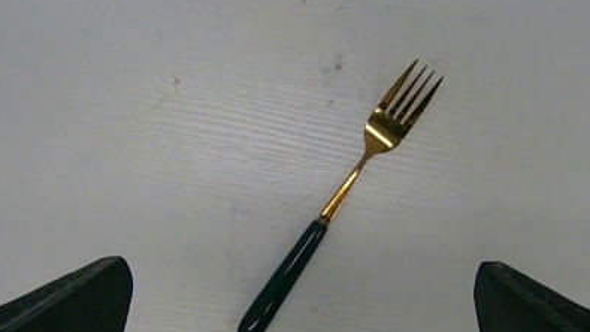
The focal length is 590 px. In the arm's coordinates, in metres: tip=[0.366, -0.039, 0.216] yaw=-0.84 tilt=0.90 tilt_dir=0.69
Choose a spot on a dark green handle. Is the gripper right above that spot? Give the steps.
Dark green handle: at (265, 307)
Spot straight below the gripper: (298, 239)
Error right in the picture ≈ -0.019 m
Error up in the picture ≈ -0.039 m
Picture right, in the arm's axes = (cos(yaw), sin(yaw)) = (cos(-0.84), sin(-0.84)) = (0.667, -0.745)
Picture up, in the arm's axes = (-sin(yaw), cos(yaw)) = (0.745, 0.667)
Move = error right × picture right + error up × picture up = -0.019 × (0.667, -0.745) + (-0.039) × (0.745, 0.667) = (-0.042, -0.012) m
New position = tip + move = (0.366, -0.039) + (-0.042, -0.012) = (0.324, -0.051) m
Length of the move = √((-0.042)² + (-0.012)²) = 0.044 m
Lined up (within 0.02 m)? 0.044 ≥ 0.02, so no
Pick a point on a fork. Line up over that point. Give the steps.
Fork: at (405, 102)
Spot straight below the gripper: (298, 239)
Error right in the picture ≈ 0.062 m
Error up in the picture ≈ 0.080 m
Picture right, in the arm's axes = (cos(yaw), sin(yaw)) = (cos(-0.84), sin(-0.84)) = (0.667, -0.745)
Picture up, in the arm's axes = (-sin(yaw), cos(yaw)) = (0.745, 0.667)
Move = error right × picture right + error up × picture up = 0.062 × (0.667, -0.745) + 0.080 × (0.745, 0.667) = (0.101, 0.007) m
New position = tip + move = (0.366, -0.039) + (0.101, 0.007) = (0.467, -0.032) m
Length of the move = √(0.101² + 0.007²) = 0.101 m
Already lined up (within 0.02 m)? 0.101 ≥ 0.02, so no
